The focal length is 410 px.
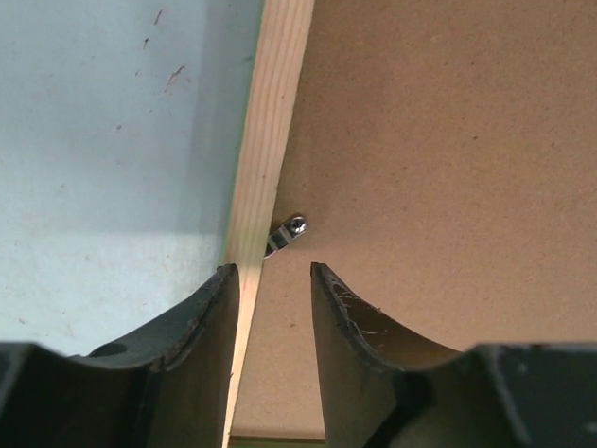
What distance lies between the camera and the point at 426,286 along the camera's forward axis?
0.603 feet

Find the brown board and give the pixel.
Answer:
(485, 137)

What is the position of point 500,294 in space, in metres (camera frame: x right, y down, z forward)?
(0.092, 0.032, 0.191)

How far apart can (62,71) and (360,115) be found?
0.350 feet

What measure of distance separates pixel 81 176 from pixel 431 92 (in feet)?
0.443

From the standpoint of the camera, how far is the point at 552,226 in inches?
7.15

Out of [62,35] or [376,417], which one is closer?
[376,417]

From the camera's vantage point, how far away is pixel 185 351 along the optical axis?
8.0cm

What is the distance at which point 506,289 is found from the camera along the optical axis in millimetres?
191

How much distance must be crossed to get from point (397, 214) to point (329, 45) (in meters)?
0.070

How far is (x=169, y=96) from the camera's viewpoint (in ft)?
0.472

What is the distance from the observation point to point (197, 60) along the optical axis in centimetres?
14.1

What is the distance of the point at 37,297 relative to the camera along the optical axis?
0.534 feet

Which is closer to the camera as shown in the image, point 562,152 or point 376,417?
point 376,417

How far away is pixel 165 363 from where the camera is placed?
0.215ft

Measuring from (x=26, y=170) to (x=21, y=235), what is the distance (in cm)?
2.7

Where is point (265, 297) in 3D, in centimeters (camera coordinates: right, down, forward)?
(-1.5, 3.2, 17.4)

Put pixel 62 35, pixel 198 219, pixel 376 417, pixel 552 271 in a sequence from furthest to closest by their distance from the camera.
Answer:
pixel 552 271 → pixel 198 219 → pixel 62 35 → pixel 376 417
